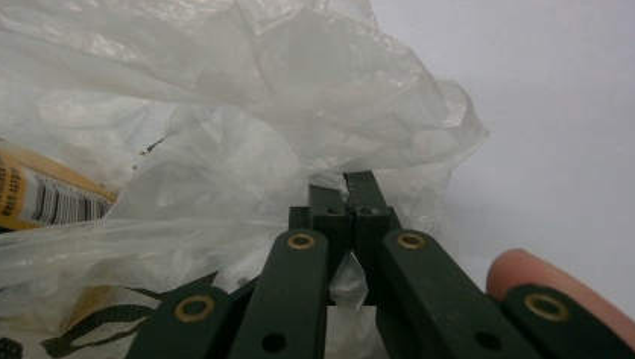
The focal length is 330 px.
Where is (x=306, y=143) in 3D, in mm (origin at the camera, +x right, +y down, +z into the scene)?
(-4, -12, 108)

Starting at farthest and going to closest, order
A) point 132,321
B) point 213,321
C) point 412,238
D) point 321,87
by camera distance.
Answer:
1. point 321,87
2. point 132,321
3. point 412,238
4. point 213,321

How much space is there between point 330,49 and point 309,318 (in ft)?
0.324

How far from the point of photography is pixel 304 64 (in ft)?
0.400

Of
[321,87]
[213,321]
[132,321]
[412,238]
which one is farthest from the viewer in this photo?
[321,87]

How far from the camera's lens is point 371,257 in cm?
8.0

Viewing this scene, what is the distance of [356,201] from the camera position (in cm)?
8.4

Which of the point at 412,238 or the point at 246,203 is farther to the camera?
the point at 246,203

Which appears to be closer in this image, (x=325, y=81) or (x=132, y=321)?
(x=132, y=321)

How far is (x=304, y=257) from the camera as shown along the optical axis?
67 mm

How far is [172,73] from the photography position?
0.144 m

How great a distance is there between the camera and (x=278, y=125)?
0.387 feet

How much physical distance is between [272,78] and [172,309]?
9.2 cm

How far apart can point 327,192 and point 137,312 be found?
65 millimetres

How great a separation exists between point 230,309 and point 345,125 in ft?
0.234

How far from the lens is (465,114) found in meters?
0.111

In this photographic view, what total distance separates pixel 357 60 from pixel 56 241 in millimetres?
109

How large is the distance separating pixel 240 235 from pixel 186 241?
1.7 cm

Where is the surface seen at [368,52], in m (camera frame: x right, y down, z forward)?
(0.018, -0.046, 0.119)

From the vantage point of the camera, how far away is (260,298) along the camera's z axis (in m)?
0.056

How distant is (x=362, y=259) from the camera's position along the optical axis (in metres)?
0.080

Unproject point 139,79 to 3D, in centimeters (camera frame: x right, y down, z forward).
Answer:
(-8.0, -4.4, 14.6)
